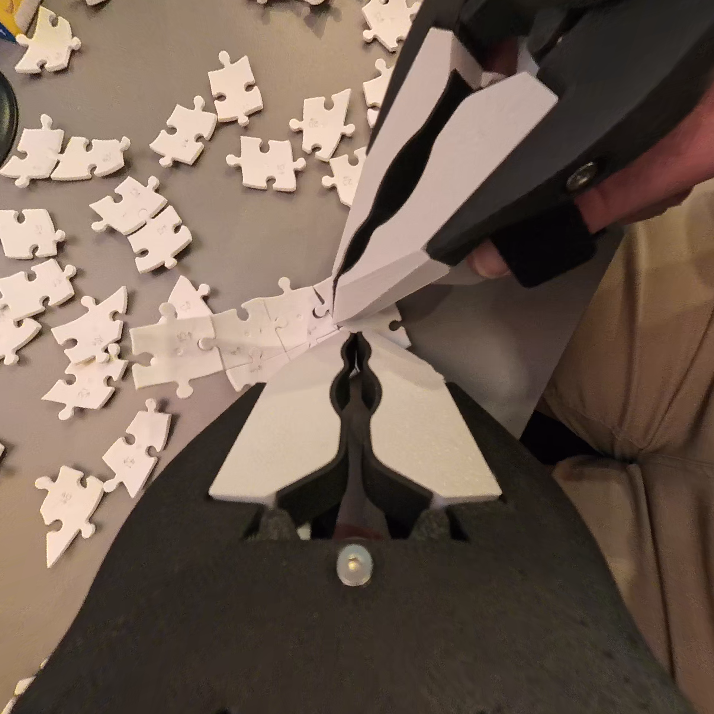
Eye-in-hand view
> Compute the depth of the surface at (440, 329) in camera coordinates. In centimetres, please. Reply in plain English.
The estimated depth of the surface at (440, 329) from the camera is 14.9 centimetres.
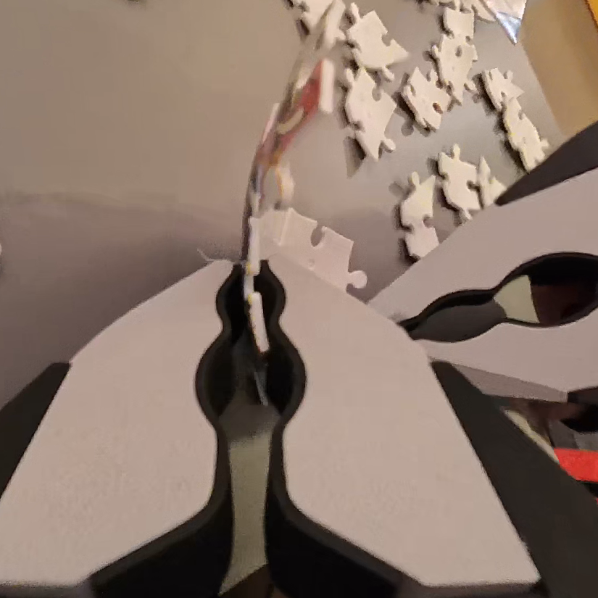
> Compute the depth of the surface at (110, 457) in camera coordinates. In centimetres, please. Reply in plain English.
The estimated depth of the surface at (110, 457) from the camera is 7.5 centimetres.
